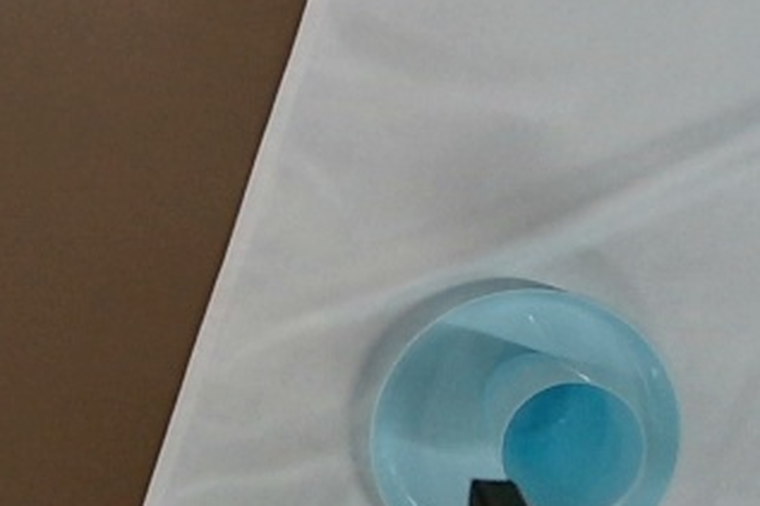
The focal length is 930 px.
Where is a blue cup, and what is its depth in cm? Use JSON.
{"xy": [583, 420], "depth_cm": 52.3}
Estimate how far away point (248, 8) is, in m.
0.539
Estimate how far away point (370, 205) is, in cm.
55.3
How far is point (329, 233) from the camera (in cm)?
55.6
